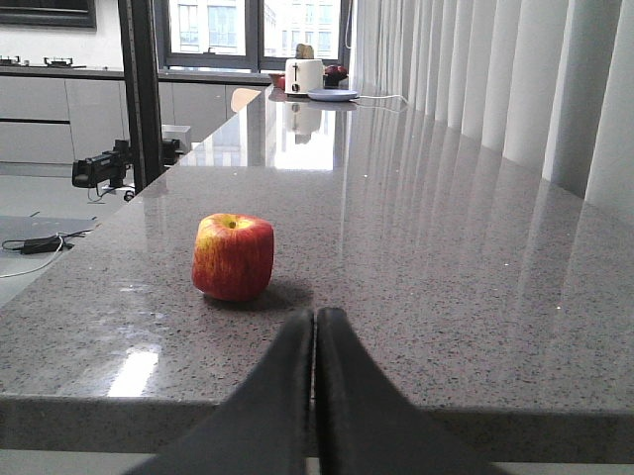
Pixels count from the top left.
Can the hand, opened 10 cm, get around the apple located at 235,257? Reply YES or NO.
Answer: YES.
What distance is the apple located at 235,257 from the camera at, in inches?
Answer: 15 in.
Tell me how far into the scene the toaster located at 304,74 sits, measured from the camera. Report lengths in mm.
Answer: 2194 mm.
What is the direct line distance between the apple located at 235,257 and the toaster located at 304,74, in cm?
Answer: 194 cm.
